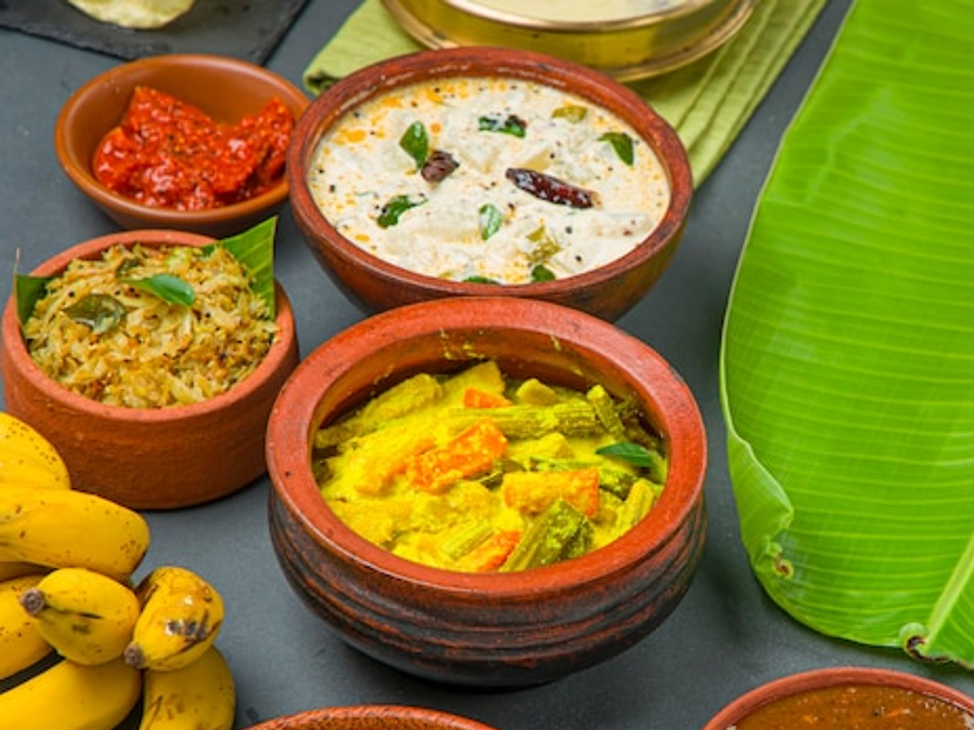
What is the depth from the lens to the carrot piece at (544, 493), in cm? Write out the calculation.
Edge pixels: (502, 493), (599, 493)
True size parallel to the image plane ~ 3.5 cm
Size in pixels = 599 - 502 = 97 px
Focal length ~ 2420 px
Distance from the camera = focal length * true size / size in pixels = 2420 * 3.5 / 97 = 87.3 cm
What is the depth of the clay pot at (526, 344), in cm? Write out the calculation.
Edge pixels: (266, 473), (706, 473)
True size parallel to the image plane ~ 15.2 cm
Size in pixels = 706 - 266 = 440 px
Distance from the camera = focal length * true size / size in pixels = 2420 * 15.2 / 440 = 83.6 cm
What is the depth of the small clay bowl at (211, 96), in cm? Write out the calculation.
Edge pixels: (60, 108), (306, 107)
True size parallel to the image plane ~ 10.8 cm
Size in pixels = sqrt((306 - 60)**2 + (108 - 107)**2) = 246 px
Distance from the camera = focal length * true size / size in pixels = 2420 * 10.8 / 246 = 106.2 cm
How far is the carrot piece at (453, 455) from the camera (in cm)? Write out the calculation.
Edge pixels: (414, 487), (504, 435)
True size parallel to the image plane ~ 3.8 cm
Size in pixels = sqrt((504 - 414)**2 + (487 - 435)**2) = 104 px
Distance from the camera = focal length * true size / size in pixels = 2420 * 3.8 / 104 = 88.4 cm
